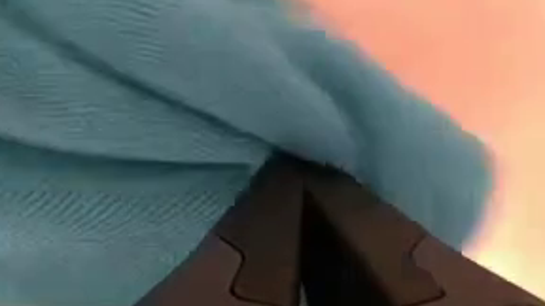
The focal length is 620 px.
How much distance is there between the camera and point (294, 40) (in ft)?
0.35

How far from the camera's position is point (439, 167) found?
0.12 metres

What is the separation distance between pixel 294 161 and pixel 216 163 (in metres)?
0.02

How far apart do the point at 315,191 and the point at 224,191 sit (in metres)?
0.03

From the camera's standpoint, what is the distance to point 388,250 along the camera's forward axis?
7.2 cm

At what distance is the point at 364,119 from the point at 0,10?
2.64 inches

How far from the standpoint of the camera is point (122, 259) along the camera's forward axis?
11.9cm

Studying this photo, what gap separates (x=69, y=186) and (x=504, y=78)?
8.6 centimetres

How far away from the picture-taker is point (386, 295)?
0.06 m

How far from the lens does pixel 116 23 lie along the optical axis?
0.339 ft

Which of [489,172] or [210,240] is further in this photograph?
[489,172]

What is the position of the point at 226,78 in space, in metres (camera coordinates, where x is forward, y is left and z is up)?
(0.106, 0.008, 0.013)

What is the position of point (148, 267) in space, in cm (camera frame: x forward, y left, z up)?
(12.0, 2.4, -2.1)

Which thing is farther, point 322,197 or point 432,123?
point 432,123

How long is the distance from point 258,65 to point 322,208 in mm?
31

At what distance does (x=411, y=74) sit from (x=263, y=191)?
0.157 feet

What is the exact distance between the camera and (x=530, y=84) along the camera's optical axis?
4.84 inches

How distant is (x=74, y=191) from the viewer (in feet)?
0.38

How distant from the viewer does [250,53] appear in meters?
0.10

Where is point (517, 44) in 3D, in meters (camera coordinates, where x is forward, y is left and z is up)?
(0.120, -0.048, 0.021)
